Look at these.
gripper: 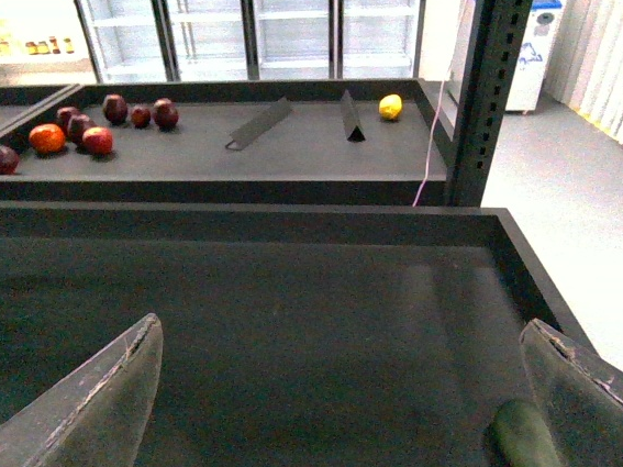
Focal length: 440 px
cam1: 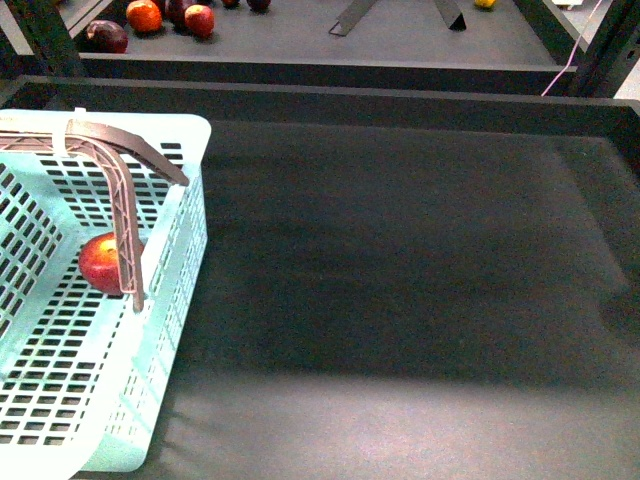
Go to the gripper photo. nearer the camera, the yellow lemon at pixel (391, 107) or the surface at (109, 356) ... surface at (109, 356)
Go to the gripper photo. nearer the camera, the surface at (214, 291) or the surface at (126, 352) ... surface at (126, 352)
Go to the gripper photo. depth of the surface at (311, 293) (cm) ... 69.1
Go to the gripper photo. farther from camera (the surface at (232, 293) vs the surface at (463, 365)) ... surface at (232, 293)
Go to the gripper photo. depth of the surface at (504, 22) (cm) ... 61.2
